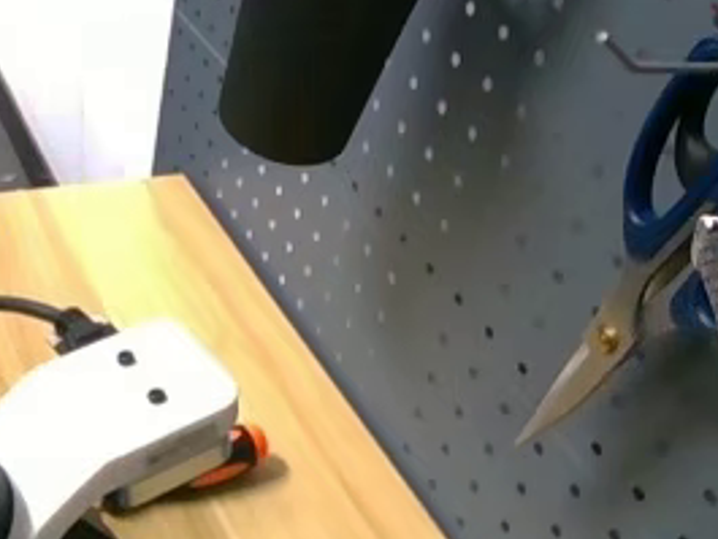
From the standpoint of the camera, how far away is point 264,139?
0.469 m

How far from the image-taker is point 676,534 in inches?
17.32

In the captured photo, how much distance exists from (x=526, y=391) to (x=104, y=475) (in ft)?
0.788

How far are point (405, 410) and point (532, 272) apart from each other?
0.473 ft

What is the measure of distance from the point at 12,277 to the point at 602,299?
353 millimetres

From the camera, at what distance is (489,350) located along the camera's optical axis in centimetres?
51.4

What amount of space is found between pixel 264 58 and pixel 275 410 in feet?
0.685

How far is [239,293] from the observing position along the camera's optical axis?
2.128ft

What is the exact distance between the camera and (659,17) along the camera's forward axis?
38.6 centimetres

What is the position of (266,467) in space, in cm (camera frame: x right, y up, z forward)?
(-4.7, -9.8, 53.9)

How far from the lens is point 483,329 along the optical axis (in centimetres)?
51.4

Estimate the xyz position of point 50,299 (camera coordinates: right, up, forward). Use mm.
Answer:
(-181, -17, 611)

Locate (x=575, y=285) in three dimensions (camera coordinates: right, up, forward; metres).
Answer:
(0.088, -0.006, 0.451)

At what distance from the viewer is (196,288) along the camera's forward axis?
0.645 m

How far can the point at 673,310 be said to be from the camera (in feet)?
1.245

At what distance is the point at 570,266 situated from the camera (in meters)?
0.452
